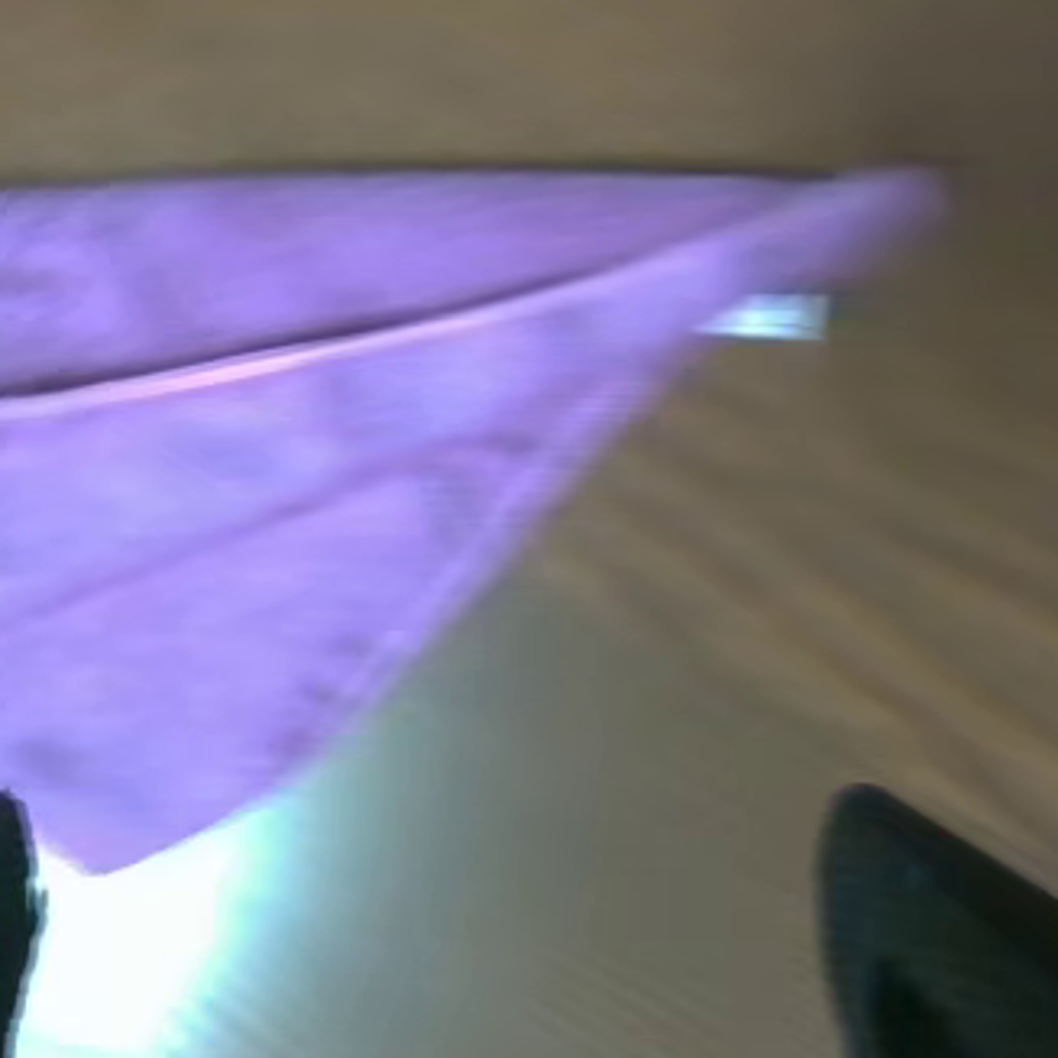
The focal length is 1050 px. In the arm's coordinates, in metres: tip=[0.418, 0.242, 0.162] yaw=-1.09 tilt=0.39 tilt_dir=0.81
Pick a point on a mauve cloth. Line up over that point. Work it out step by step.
Mauve cloth: pixel (79, 461)
Spot straight below the gripper: (506, 584)
Gap right in the image ≈ -0.112 m
Gap up in the image ≈ 0.030 m
Image right, in the arm's axes = (cos(yaw), sin(yaw)) = (cos(-1.09), sin(-1.09)) = (0.462, -0.887)
Image up, in the arm's axes = (-sin(yaw), cos(yaw)) = (0.887, 0.462)
Move = gap right · image right + gap up · image up = -0.112 · (0.462, -0.887) + 0.030 · (0.887, 0.462) = (-0.025, 0.113) m
Goal = tip + move = (0.418, 0.242) + (-0.025, 0.113) = (0.393, 0.355) m
Distance to move = √((-0.025)² + 0.113²) = 0.116 m
Lined up before the move (within 0.02 m)? 0.116 ≥ 0.02, so no
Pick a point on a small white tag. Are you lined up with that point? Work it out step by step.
Small white tag: pixel (778, 315)
Spot straight below the gripper: (506, 584)
Gap right in the image ≈ 0.065 m
Gap up in the image ≈ 0.066 m
Image right, in the arm's axes = (cos(yaw), sin(yaw)) = (cos(-1.09), sin(-1.09)) = (0.462, -0.887)
Image up, in the arm's axes = (-sin(yaw), cos(yaw)) = (0.887, 0.462)
Move = gap right · image right + gap up · image up = 0.065 · (0.462, -0.887) + 0.066 · (0.887, 0.462) = (0.089, -0.027) m
Goal = tip + move = (0.418, 0.242) + (0.089, -0.027) = (0.507, 0.215) m
Distance to move = √(0.089² + (-0.027)²) = 0.093 m
Lined up (within 0.02 m)? 0.093 ≥ 0.02, so no
